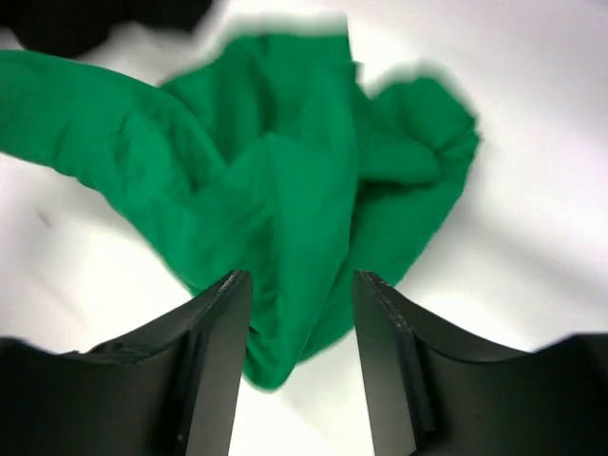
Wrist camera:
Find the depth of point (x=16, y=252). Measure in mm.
437 mm
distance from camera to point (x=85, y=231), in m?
0.434 m
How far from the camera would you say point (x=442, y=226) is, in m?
0.391 m
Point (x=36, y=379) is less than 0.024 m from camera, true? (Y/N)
N
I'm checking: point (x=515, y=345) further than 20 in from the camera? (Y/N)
N
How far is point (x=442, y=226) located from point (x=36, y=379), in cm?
39.5 cm
